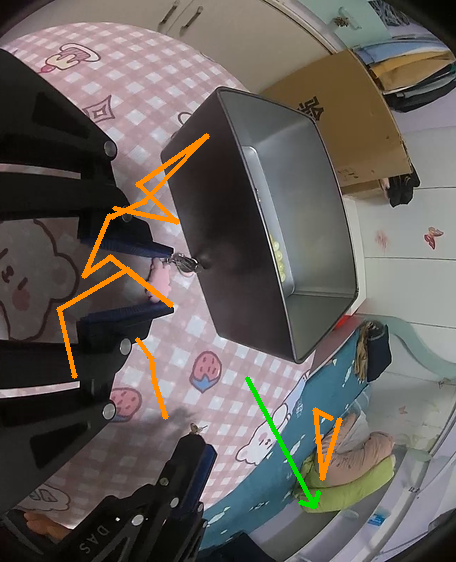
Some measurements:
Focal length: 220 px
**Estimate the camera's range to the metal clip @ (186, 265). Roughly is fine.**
14 centimetres

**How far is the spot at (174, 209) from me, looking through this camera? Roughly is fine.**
13 centimetres

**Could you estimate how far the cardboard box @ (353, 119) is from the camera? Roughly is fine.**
43 centimetres

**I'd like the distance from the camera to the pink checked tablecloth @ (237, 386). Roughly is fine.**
17 centimetres

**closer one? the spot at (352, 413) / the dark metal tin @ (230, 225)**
The dark metal tin @ (230, 225)

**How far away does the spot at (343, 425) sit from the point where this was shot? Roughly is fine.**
98 centimetres

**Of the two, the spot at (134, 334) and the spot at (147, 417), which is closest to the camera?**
The spot at (134, 334)

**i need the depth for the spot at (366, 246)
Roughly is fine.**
115 centimetres

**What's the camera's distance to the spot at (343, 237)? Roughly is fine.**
14 centimetres

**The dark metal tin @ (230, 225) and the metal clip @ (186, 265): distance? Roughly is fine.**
5 centimetres

